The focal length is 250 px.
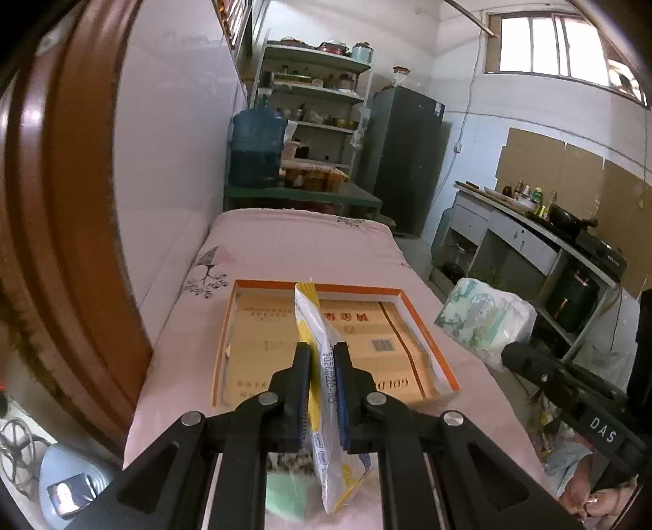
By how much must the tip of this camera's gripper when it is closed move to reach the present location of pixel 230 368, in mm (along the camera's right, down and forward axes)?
(-114, 68, 150)

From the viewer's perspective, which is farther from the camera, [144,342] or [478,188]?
[478,188]

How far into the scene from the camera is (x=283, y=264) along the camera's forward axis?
1.713ft

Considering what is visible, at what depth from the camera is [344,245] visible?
656 mm

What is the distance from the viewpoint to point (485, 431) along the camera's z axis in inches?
9.64

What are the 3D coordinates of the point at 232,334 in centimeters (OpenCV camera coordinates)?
(-12.7, 6.9, 32.8)

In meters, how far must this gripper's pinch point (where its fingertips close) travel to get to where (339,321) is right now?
0.265

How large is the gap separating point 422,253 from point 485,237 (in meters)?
0.993

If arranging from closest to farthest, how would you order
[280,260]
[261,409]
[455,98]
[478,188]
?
[261,409] → [280,260] → [478,188] → [455,98]

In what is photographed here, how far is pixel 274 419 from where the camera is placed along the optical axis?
0.071 meters

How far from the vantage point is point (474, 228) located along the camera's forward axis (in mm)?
1319

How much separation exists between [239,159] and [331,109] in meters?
1.535

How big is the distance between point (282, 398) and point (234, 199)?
3.943 ft

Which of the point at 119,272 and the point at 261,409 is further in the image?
the point at 119,272

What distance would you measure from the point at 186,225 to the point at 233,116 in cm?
80.8

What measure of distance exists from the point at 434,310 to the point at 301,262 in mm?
301

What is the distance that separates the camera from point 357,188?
4.871 ft

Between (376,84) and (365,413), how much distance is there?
2717 millimetres

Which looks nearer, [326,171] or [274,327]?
[274,327]

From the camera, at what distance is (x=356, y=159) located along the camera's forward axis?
88.28 inches

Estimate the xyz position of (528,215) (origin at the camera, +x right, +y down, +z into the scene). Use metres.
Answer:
(1.026, -0.348, 0.905)

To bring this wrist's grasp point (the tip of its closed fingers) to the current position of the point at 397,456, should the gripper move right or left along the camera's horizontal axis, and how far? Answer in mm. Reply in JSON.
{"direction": "right", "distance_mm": 19}

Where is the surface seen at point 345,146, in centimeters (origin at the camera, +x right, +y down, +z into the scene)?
(22.0, -136.2, 221.2)

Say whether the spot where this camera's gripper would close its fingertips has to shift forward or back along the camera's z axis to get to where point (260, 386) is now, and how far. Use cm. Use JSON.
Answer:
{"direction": "forward", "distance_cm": 13.9}

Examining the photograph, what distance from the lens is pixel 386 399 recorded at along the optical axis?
7.7cm

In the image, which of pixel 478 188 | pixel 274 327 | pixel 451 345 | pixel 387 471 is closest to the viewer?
pixel 387 471

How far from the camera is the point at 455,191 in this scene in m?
2.049
